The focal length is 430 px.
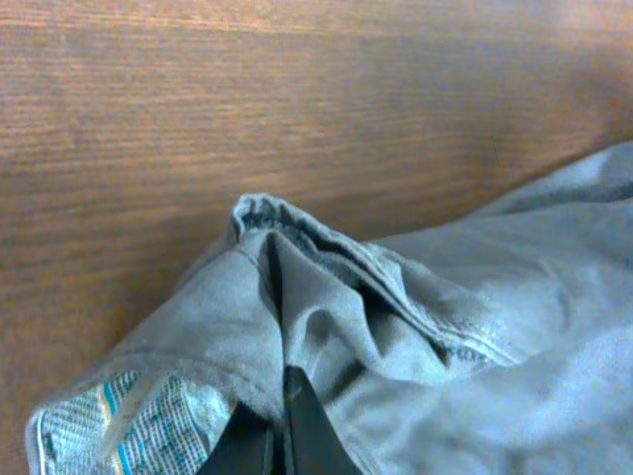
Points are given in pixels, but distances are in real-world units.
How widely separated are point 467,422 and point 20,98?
231 millimetres

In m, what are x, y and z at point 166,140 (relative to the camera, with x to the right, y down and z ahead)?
(-0.063, -0.041, 0.175)

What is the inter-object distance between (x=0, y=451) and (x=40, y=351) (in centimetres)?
3.1

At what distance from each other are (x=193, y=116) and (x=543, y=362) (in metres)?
0.207

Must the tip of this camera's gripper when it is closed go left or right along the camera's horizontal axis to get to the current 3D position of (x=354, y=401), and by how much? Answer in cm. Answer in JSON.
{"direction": "right", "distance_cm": 2.3}

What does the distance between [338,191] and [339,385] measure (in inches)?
3.44

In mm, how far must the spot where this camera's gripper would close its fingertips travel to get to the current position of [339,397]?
84

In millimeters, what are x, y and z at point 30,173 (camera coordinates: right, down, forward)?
(-105, -24, 149)

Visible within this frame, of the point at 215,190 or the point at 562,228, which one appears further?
the point at 562,228

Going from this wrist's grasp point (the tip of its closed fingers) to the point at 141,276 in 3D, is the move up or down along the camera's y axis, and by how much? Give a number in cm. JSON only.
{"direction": "up", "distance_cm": 1.9}

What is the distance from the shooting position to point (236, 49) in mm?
202

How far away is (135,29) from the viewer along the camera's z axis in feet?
0.598

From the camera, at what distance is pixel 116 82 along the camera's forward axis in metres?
0.172

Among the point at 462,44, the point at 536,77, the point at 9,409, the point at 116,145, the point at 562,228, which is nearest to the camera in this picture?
the point at 9,409

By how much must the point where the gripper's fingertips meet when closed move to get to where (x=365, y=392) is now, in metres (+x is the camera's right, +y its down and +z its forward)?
(0.028, 0.030, 0.083)

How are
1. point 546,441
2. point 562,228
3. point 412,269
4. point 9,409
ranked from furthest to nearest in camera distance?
point 562,228 > point 546,441 > point 412,269 > point 9,409

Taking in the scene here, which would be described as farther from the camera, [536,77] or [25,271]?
[536,77]

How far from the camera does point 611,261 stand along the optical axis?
23.2 centimetres

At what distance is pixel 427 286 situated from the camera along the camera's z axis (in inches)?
7.21

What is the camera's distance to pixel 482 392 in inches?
7.99

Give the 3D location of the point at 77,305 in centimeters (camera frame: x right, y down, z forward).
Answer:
(-8.5, 2.4, 14.5)

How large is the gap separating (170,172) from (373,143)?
0.105 meters

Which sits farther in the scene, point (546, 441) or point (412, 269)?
point (546, 441)

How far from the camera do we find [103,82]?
17.0cm

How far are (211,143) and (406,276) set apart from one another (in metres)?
0.102

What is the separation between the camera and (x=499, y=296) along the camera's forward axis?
0.196m

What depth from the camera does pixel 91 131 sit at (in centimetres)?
16.3
